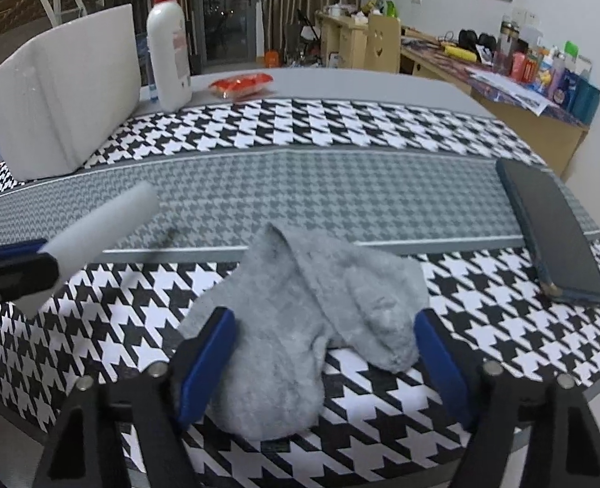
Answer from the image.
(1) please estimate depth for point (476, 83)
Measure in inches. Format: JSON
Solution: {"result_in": 18.7}
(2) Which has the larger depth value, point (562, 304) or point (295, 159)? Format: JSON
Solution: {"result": "point (295, 159)"}
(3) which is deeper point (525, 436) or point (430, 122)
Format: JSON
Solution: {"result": "point (430, 122)"}
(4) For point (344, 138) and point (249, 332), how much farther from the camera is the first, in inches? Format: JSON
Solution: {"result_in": 5.2}
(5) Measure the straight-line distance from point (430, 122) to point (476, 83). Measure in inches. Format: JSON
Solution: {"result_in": 15.2}
